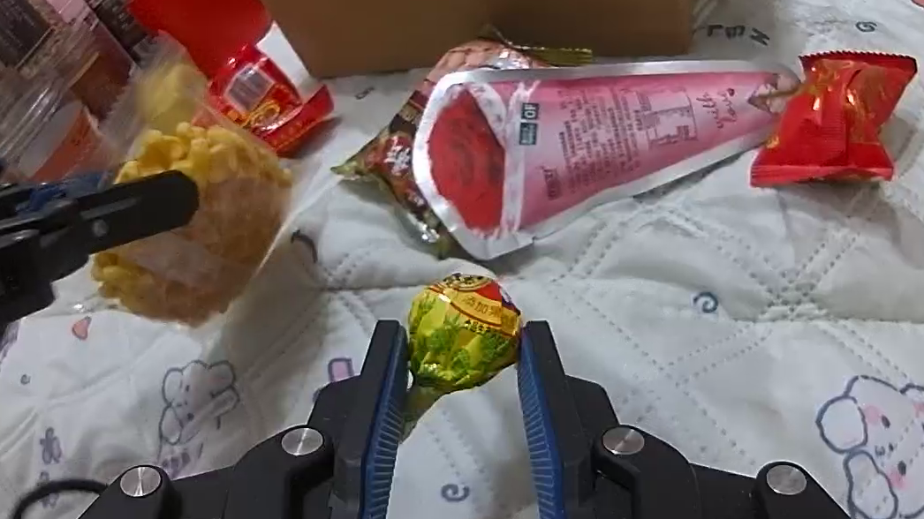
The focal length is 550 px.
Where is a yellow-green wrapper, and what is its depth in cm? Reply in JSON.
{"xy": [465, 319], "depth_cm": 11.1}
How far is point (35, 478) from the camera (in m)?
0.200
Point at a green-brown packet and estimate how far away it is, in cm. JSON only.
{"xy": [394, 155], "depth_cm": 22.1}
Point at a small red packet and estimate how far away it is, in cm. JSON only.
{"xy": [836, 120], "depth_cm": 14.7}
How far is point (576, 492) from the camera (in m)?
0.068
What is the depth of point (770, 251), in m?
0.155
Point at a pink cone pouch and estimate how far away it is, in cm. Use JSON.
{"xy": [588, 138], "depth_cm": 19.0}
